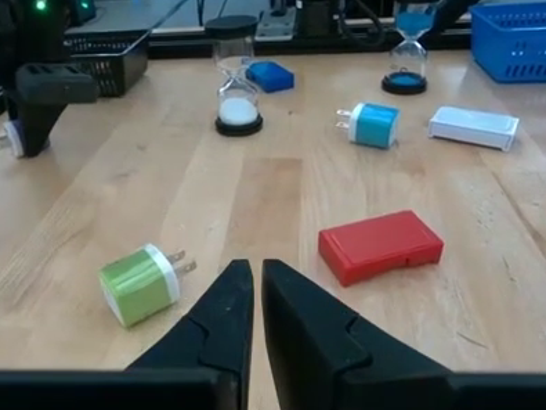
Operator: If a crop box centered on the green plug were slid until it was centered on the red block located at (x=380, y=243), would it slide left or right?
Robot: Right.
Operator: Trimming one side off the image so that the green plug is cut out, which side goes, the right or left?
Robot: Left.
